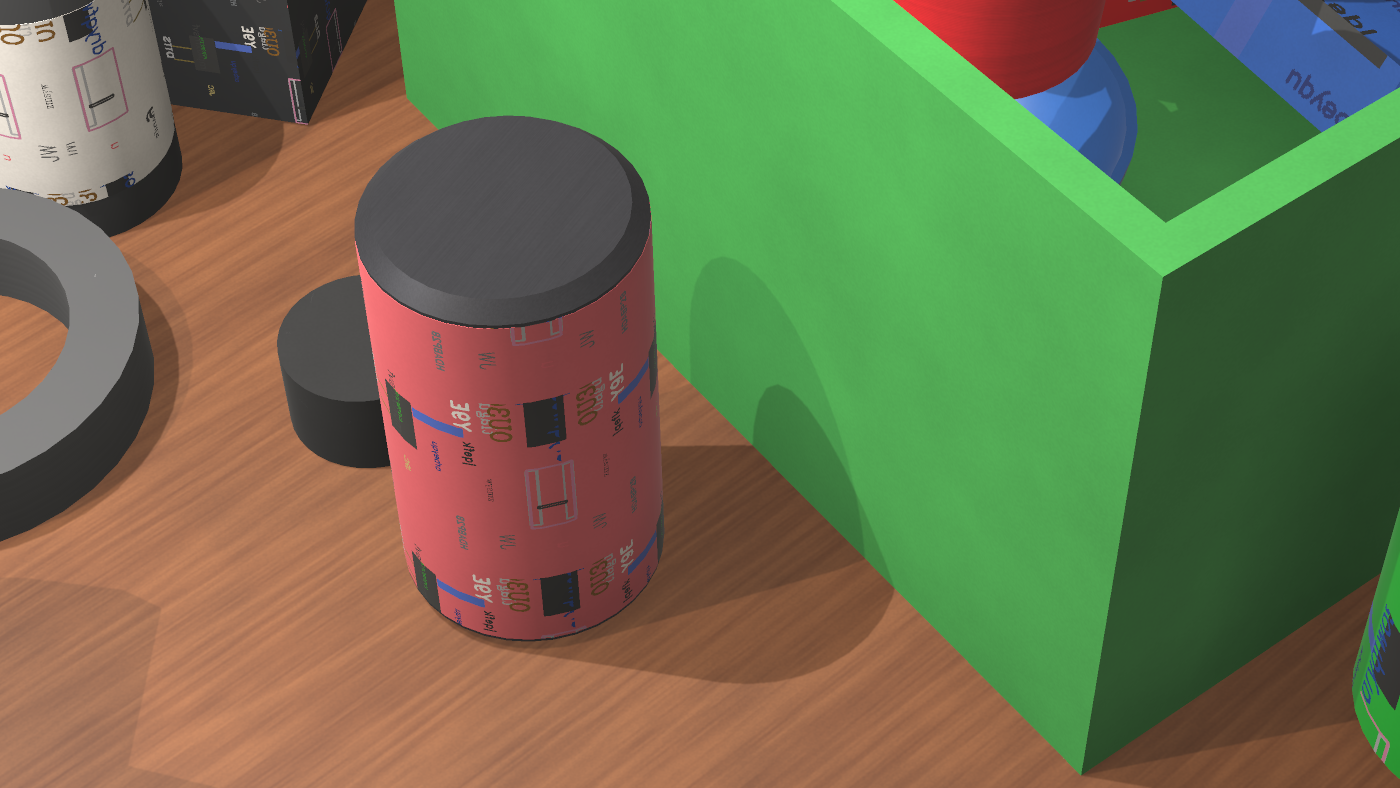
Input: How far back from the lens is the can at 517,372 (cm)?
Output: 58 centimetres
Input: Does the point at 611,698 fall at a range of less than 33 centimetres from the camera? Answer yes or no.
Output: no
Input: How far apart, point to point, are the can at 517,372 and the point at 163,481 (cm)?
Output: 16 centimetres
